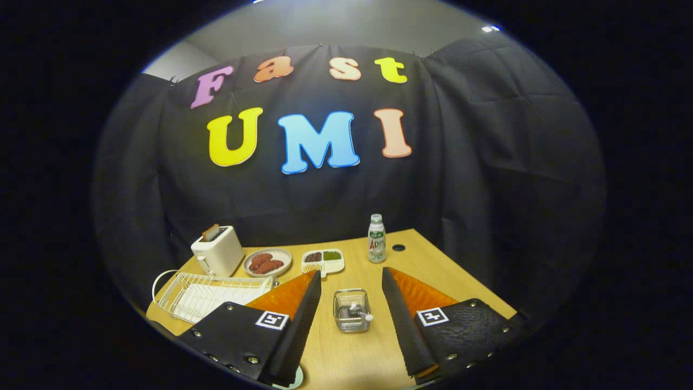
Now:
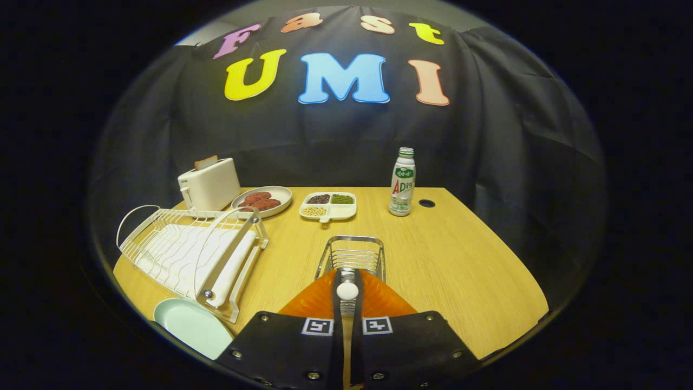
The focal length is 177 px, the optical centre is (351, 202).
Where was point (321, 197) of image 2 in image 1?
[314, 255]
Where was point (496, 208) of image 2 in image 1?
[463, 236]
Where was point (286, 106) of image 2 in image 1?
[271, 173]
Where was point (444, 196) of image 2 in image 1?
[413, 238]
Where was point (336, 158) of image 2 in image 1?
[320, 219]
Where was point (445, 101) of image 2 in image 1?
[408, 150]
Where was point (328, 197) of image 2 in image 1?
[320, 254]
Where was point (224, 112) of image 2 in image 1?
[213, 178]
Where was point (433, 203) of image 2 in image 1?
[404, 247]
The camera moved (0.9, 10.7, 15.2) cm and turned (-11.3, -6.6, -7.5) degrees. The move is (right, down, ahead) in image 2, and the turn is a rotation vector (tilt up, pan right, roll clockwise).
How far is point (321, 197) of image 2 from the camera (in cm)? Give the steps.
Same point in image 1: (314, 255)
Lens distortion: too large to triangulate
Depth by eye ≈ 57.4 cm
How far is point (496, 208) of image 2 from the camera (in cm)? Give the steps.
Same point in image 1: (463, 236)
Lens distortion: too large to triangulate
Depth by eye ≈ 60.8 cm
